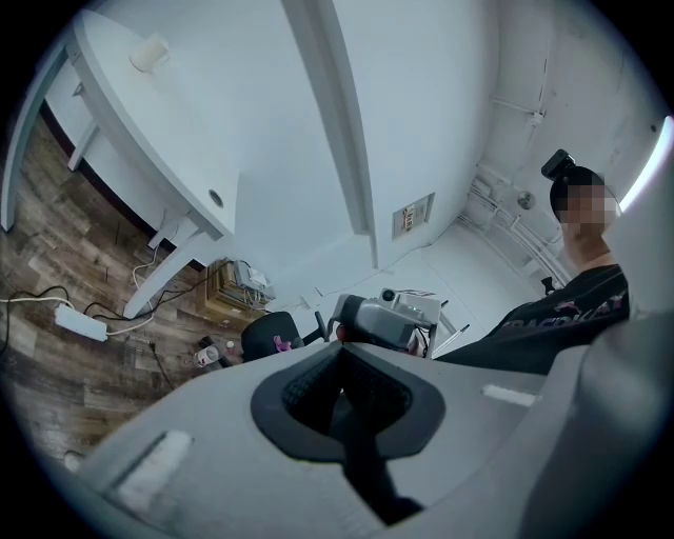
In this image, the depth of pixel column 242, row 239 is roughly 102.4 cm.
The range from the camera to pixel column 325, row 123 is 72.1 cm.
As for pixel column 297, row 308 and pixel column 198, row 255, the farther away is pixel column 297, row 308.
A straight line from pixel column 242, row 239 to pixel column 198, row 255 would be 35.3 cm long.
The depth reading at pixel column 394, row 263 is 203.9 cm.
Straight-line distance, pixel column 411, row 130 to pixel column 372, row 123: 33.0 cm.
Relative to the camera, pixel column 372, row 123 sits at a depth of 69.9 cm.
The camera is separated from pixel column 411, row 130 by 80.8 cm.
